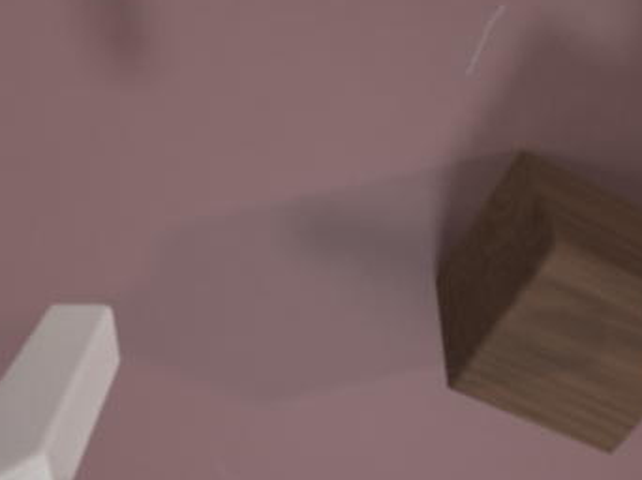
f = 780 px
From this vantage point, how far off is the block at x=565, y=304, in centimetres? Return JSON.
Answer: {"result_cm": 12.9}
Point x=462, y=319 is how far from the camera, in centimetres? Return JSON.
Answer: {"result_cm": 14.6}
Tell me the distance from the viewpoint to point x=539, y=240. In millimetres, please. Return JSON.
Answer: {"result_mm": 129}
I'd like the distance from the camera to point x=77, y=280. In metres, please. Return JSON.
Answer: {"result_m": 0.176}
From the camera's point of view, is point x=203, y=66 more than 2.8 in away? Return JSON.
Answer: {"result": true}
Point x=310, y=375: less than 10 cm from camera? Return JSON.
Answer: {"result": false}
